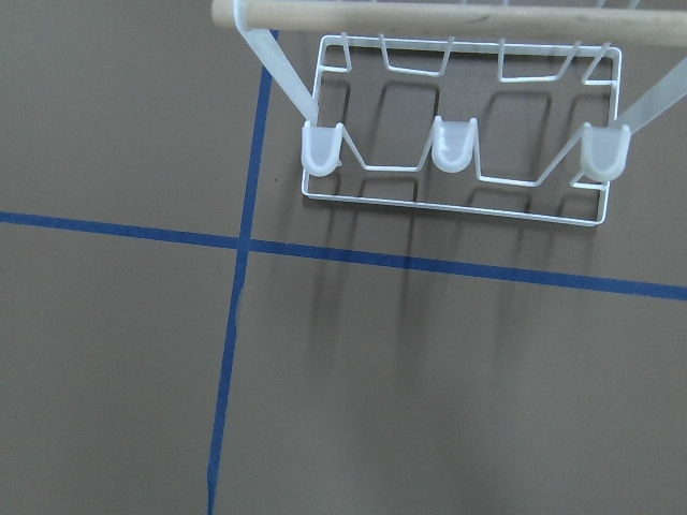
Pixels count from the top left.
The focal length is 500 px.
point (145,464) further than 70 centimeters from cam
no

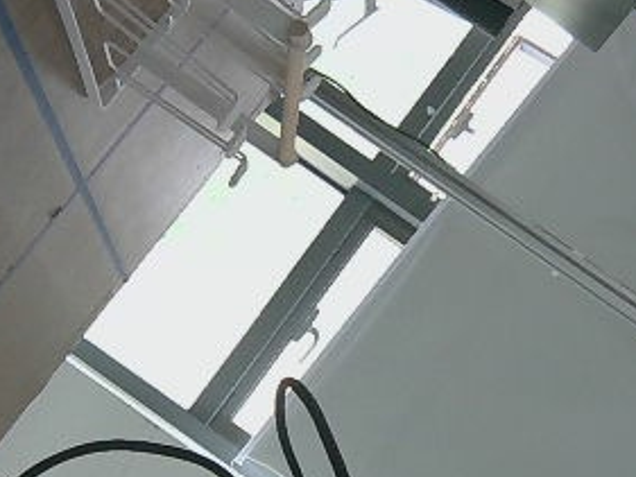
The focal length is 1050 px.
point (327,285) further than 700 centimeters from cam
no

